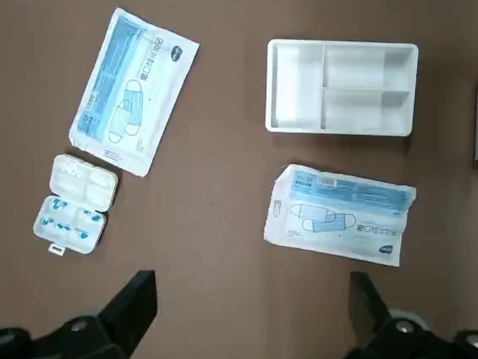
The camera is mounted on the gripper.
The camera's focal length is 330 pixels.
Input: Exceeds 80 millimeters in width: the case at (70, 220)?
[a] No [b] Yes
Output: b
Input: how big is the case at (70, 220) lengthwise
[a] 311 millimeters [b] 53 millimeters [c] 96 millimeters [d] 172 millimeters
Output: d
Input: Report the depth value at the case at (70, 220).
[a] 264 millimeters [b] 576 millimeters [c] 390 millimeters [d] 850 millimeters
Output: b
